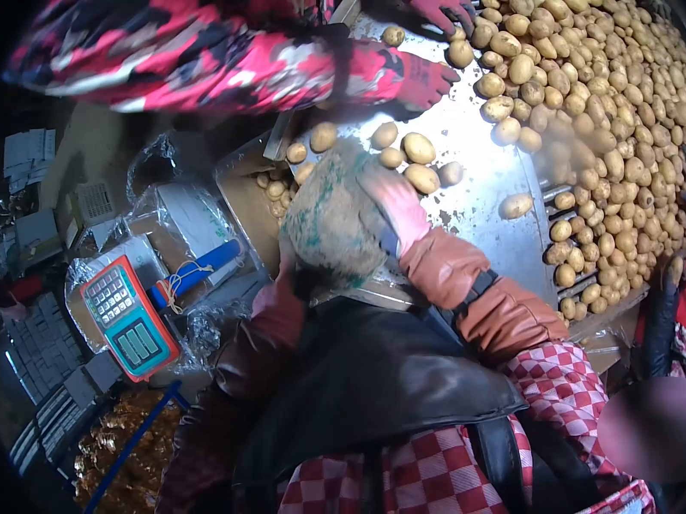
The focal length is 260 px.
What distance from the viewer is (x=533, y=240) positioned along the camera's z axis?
0.438 meters

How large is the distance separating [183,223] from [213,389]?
652mm

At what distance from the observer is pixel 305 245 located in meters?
0.373

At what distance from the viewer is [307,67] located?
21.7cm

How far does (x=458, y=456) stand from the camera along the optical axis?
109 millimetres

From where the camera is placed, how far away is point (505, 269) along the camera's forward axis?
0.476 m

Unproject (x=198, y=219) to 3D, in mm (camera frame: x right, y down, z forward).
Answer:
(-529, -136, 855)

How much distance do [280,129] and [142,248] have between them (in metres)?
0.671

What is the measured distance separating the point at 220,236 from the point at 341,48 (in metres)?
0.859

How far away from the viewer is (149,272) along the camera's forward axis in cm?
73.9

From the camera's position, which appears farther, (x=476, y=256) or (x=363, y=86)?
(x=476, y=256)

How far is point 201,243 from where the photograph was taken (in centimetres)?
81.3

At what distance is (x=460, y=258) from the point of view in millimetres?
341

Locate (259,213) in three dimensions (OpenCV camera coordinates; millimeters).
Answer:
(-244, -126, 729)

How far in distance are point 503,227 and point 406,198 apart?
22.9 centimetres

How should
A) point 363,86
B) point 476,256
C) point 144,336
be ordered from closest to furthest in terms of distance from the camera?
point 363,86 < point 476,256 < point 144,336

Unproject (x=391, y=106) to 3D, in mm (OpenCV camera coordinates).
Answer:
(81, -267, 405)

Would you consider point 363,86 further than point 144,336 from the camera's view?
No

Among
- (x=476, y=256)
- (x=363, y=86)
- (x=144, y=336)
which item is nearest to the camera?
(x=363, y=86)

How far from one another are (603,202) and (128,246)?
51.46 inches

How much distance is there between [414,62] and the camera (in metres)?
0.292

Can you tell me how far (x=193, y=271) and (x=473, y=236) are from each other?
2.269 ft
